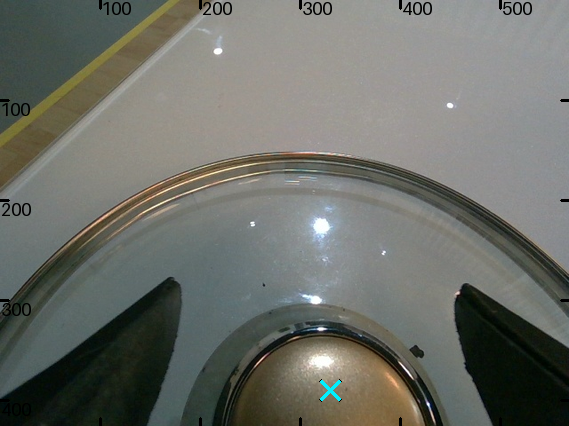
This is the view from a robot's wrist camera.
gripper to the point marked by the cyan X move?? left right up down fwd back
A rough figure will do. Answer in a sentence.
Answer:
Getting the fingertips onto the point marked by the cyan X requires moving 0 cm to the right, 1 cm down and 3 cm back.
